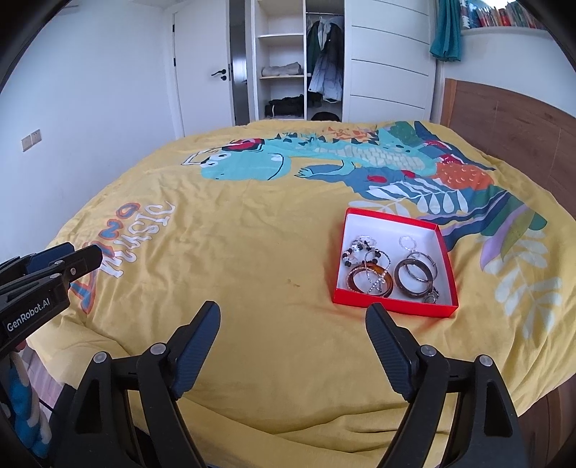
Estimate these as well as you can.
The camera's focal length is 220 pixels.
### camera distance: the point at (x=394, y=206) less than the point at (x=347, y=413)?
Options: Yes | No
No

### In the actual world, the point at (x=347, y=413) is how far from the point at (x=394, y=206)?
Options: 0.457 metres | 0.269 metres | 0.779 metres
0.457 metres

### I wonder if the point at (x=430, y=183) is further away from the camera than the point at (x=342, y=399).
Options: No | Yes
Yes

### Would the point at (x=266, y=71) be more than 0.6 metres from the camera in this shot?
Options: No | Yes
Yes

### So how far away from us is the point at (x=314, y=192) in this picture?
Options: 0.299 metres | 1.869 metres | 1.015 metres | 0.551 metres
0.551 metres

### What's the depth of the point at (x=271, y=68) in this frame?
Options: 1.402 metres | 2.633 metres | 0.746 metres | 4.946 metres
1.402 metres

